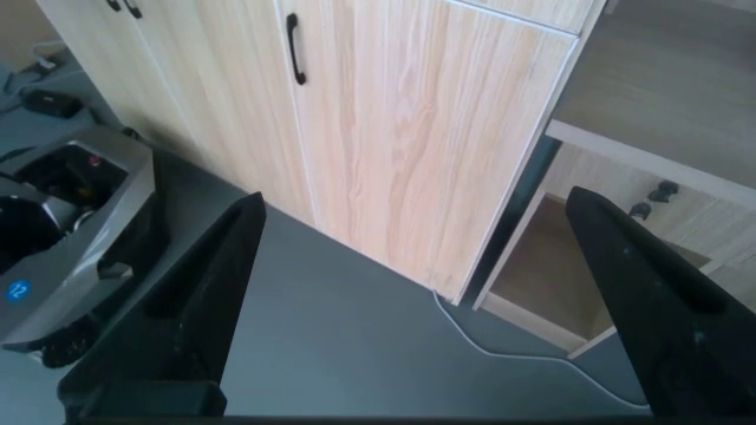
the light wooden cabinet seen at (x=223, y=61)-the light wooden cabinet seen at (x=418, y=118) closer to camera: light wooden cabinet seen at (x=418, y=118)
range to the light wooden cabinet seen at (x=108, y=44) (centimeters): 93.4
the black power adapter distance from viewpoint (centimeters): 130.3
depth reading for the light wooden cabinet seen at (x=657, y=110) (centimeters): 54.9
